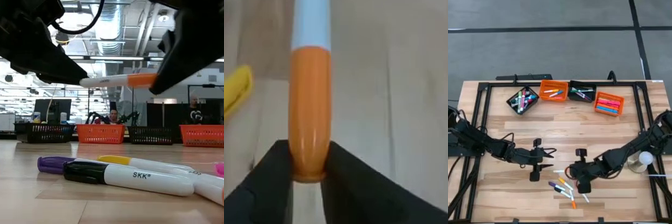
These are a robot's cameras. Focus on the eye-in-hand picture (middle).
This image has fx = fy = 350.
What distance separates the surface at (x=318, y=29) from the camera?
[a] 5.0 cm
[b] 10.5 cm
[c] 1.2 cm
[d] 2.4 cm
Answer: [b] 10.5 cm
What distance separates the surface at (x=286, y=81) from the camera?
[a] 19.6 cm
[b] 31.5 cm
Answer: [a] 19.6 cm
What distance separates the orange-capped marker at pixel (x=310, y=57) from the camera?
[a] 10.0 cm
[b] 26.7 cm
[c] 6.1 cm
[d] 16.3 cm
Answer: [a] 10.0 cm
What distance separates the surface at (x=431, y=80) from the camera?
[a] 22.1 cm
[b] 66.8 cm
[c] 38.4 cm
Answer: [a] 22.1 cm
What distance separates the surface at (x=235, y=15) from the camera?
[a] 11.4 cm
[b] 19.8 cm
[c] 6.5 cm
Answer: [b] 19.8 cm
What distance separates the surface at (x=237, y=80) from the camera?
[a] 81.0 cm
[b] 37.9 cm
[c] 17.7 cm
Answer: [c] 17.7 cm
